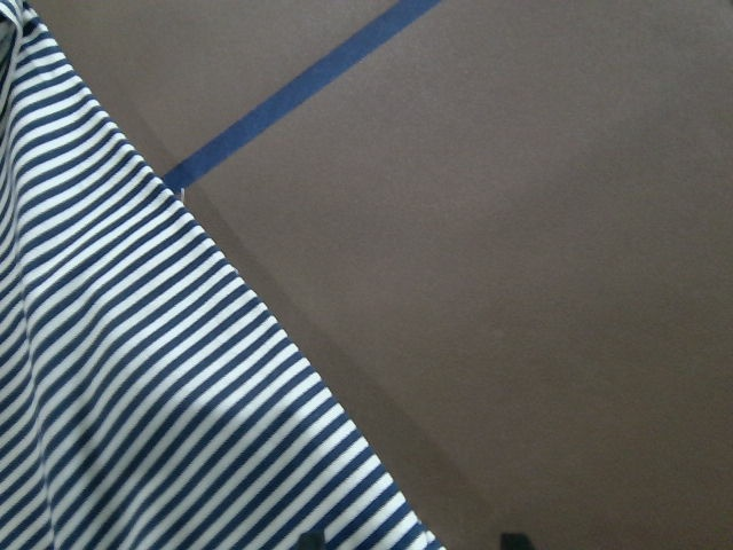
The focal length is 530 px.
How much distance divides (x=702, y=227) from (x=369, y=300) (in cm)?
10.8

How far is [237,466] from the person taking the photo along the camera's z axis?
170 millimetres

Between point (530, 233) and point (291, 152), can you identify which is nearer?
point (530, 233)

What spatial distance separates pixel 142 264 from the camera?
0.185 metres

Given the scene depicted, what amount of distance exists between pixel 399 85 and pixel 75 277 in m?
0.133

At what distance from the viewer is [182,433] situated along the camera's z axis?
0.171m

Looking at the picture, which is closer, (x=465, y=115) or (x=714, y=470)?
(x=714, y=470)

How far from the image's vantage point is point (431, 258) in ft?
0.593

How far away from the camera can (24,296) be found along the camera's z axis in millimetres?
186

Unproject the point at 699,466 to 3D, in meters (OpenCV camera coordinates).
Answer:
(0.098, 0.058, 0.157)

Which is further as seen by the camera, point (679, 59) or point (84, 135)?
point (84, 135)

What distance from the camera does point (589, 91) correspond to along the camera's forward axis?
0.177 m

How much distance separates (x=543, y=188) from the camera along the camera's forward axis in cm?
17.6

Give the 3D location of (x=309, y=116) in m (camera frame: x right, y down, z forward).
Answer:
(-0.022, -0.058, 0.197)

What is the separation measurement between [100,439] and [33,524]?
4.3cm

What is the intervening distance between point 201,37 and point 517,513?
0.684ft

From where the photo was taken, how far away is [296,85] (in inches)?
7.86

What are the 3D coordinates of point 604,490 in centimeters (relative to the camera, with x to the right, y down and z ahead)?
(7.2, 6.6, 16.1)

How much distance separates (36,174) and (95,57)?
6.3cm

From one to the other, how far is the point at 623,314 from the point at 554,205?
0.134ft

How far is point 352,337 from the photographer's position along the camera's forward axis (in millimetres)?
182
